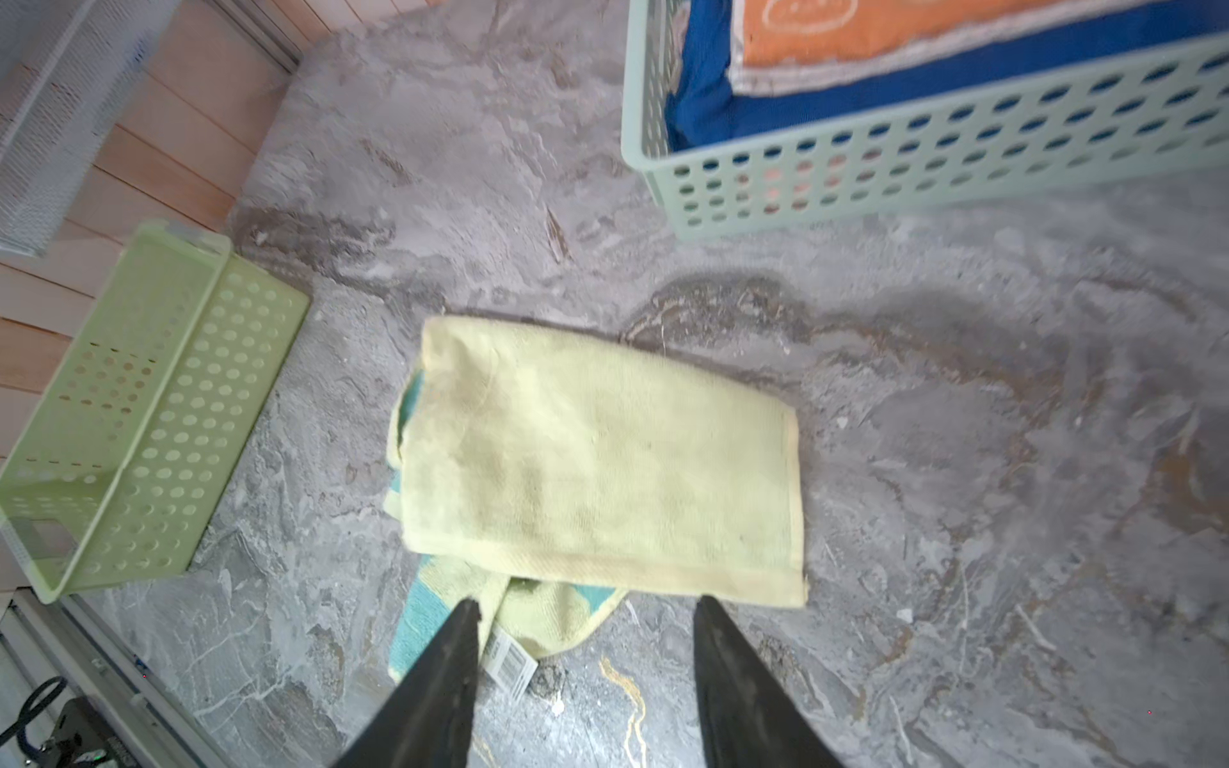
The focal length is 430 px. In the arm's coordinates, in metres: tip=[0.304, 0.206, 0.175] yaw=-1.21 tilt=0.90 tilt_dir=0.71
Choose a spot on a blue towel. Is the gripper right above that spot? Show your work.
Blue towel: pixel (710, 116)
Where the gripper would land: (699, 576)
Gap right in the image ≈ 0.039 m
Gap up in the image ≈ 0.244 m
Image right, in the arm's axes = (cos(yaw), sin(yaw)) = (cos(-1.21), sin(-1.21)) = (0.353, -0.936)
Image up, in the arm's axes = (-sin(yaw), cos(yaw)) = (0.936, 0.353)
Move = gap right * image right + gap up * image up = 0.039 * (0.353, -0.936) + 0.244 * (0.936, 0.353) = (0.242, 0.050) m
New position = tip + move = (0.304, 0.206) + (0.242, 0.050) = (0.546, 0.256) m
Length of the move = sqrt(0.242^2 + 0.050^2) = 0.247 m
Lined up (within 0.02 m)? 0.247 >= 0.02, so no
